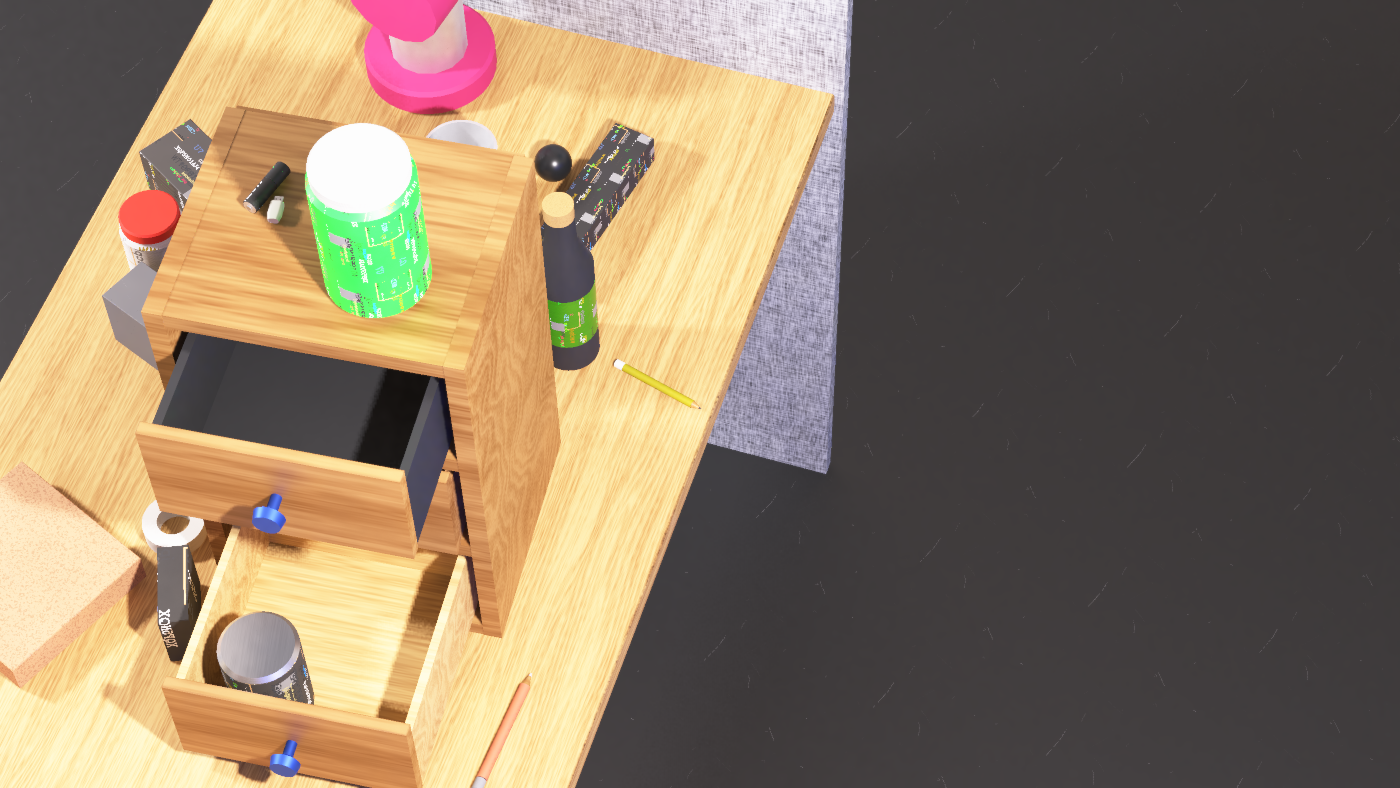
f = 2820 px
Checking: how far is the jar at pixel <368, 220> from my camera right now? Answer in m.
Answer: 2.21 m
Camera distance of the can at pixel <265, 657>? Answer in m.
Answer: 2.50 m
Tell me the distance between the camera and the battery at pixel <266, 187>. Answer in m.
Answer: 2.38 m
